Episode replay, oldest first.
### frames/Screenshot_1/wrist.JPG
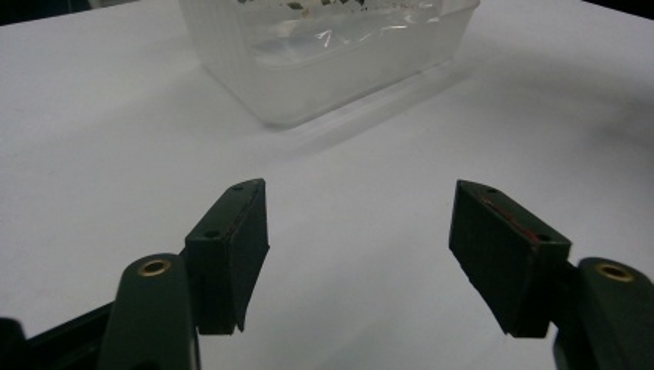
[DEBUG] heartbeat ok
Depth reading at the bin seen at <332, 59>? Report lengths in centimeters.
21.6 cm
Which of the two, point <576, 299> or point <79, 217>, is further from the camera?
point <79, 217>
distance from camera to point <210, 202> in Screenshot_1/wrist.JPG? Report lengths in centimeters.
19.0 cm
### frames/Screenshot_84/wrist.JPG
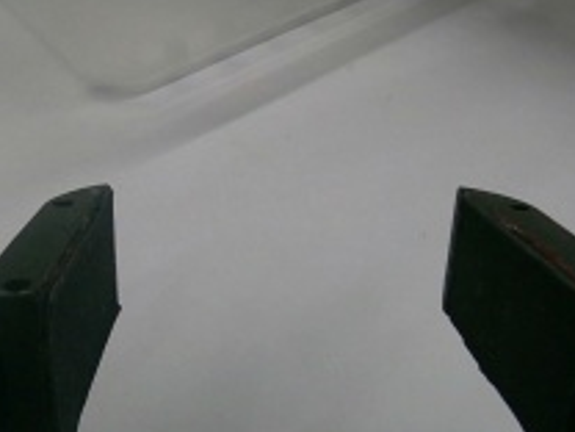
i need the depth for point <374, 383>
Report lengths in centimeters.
16.7 cm
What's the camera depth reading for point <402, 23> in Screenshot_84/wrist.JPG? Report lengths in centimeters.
28.8 cm
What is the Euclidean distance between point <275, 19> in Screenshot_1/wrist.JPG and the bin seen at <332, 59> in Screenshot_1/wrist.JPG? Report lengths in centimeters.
13.6 cm
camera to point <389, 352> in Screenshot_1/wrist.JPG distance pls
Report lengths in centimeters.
14.2 cm
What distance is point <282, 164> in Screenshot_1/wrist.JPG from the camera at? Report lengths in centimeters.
21.4 cm
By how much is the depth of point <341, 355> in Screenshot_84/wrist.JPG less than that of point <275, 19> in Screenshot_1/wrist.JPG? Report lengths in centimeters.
14.5 cm
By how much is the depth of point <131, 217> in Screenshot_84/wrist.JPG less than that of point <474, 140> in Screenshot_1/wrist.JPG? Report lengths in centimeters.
5.2 cm
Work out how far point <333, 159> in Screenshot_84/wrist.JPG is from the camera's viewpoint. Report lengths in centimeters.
22.1 cm
